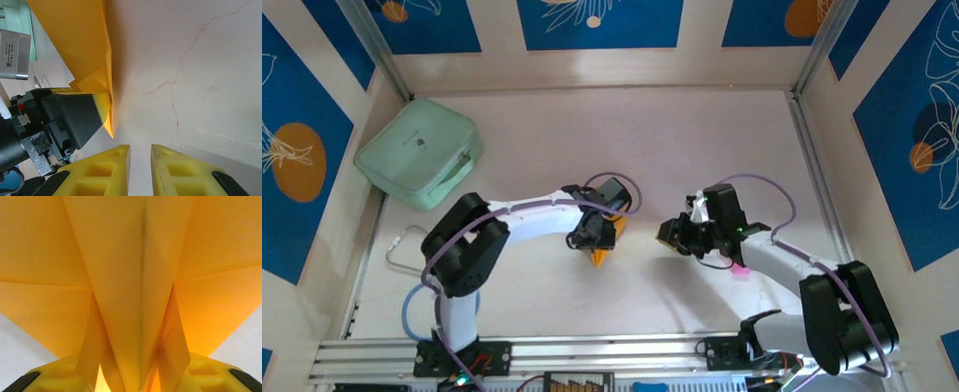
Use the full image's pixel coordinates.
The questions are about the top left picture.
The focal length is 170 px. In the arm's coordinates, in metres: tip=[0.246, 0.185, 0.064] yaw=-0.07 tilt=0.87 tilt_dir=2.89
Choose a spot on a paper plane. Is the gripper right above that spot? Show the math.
Paper plane: at (74, 35)
Spot straight below the gripper: (196, 121)
Offset right in the image: about -0.143 m
Offset up in the image: about 0.060 m
Image right, in the arm's axes = (cos(yaw), sin(yaw)) = (cos(-0.07), sin(-0.07)) = (0.998, -0.070)
Image up, in the arm's axes = (-sin(yaw), cos(yaw)) = (0.070, 0.998)
Move = offset right * image right + offset up * image up = -0.143 * (0.998, -0.070) + 0.060 * (0.070, 0.998) = (-0.139, 0.070) m
Target = tip + move = (0.246, 0.185) + (-0.139, 0.070) = (0.107, 0.255) m
Distance to move = sqrt((-0.139)^2 + 0.070^2) = 0.156 m
Lined up (within 0.02 m)? 0.156 >= 0.02, so no
